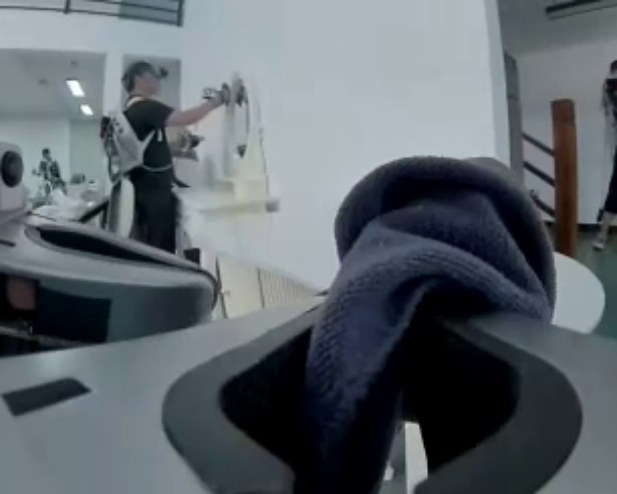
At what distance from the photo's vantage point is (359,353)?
3.80 inches

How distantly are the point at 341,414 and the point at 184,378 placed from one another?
54 millimetres

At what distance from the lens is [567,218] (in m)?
1.669

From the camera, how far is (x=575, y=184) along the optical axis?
62.02 inches

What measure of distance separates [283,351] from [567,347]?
74mm

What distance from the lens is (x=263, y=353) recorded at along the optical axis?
0.275 feet

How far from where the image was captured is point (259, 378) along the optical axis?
8.3 centimetres

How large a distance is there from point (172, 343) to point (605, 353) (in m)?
0.106

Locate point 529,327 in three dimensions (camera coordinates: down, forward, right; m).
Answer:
(0.027, 0.074, 0.059)

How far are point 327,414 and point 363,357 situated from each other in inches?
0.93

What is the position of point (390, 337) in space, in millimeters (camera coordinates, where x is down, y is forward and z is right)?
(30, 98, 25)

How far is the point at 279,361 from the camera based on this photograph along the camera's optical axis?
8.9 cm

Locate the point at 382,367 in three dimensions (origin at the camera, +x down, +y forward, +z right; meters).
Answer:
(0.040, 0.099, 0.022)

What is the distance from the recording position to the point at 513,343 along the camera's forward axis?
0.069 metres

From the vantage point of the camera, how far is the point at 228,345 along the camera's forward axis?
0.086 metres

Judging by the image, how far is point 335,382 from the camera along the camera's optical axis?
0.098 metres
